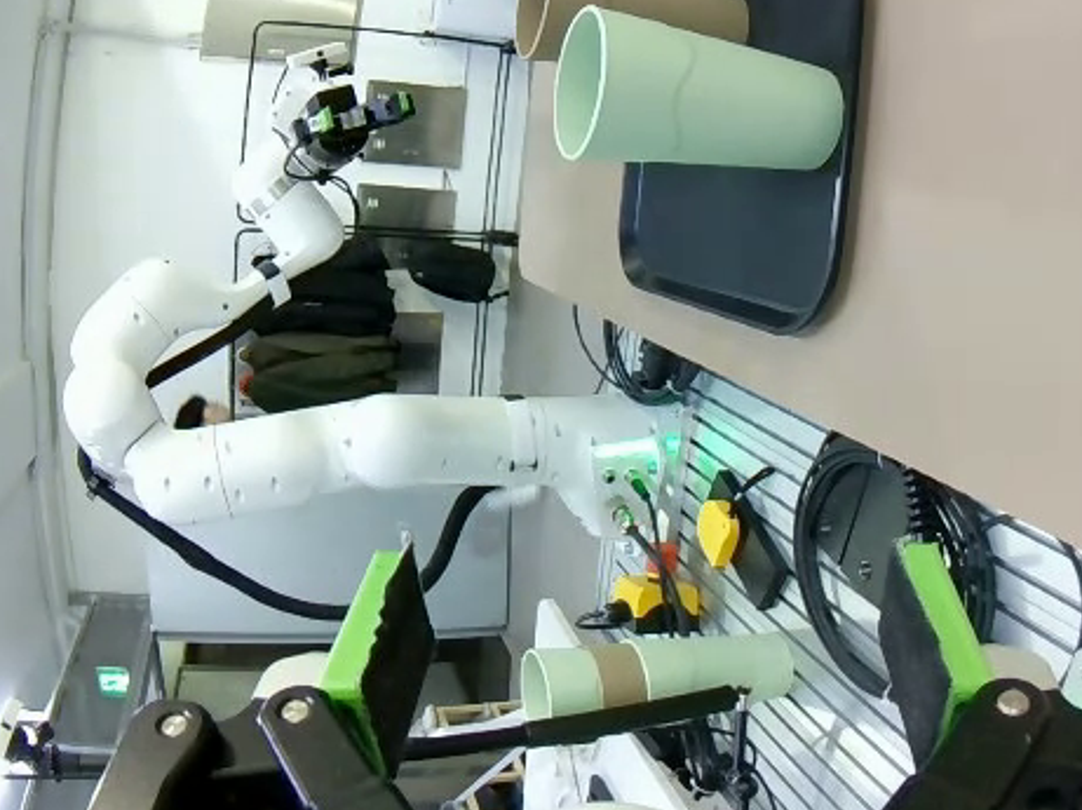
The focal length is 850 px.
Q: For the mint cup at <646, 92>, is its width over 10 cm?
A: No.
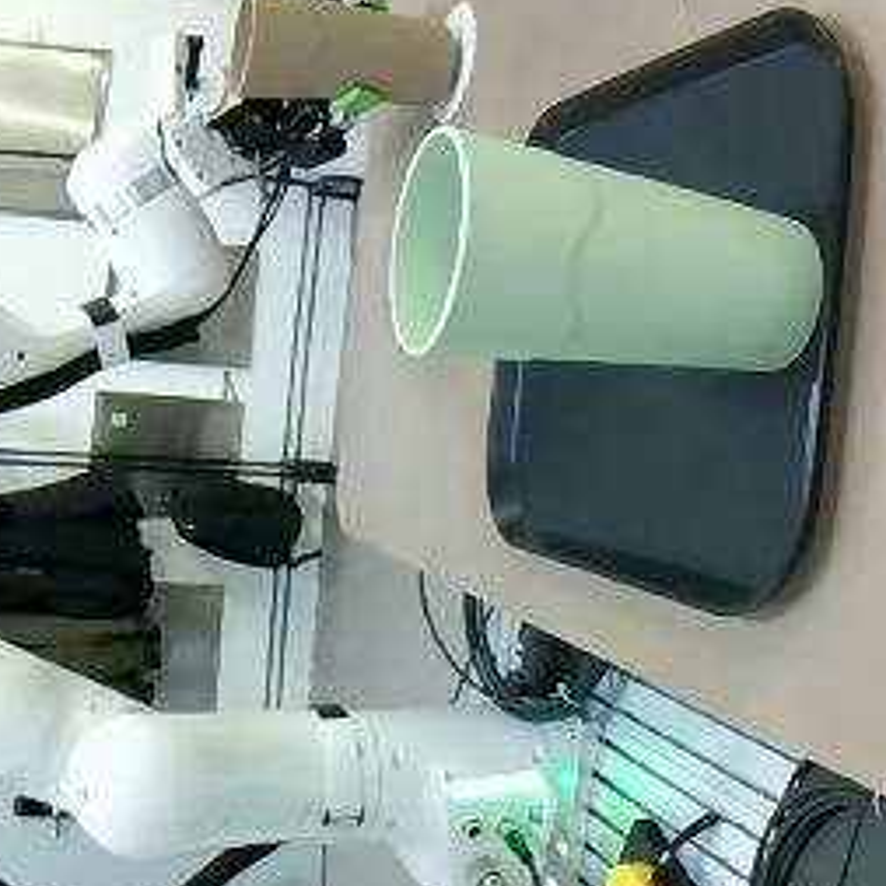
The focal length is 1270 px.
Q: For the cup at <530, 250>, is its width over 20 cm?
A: No.
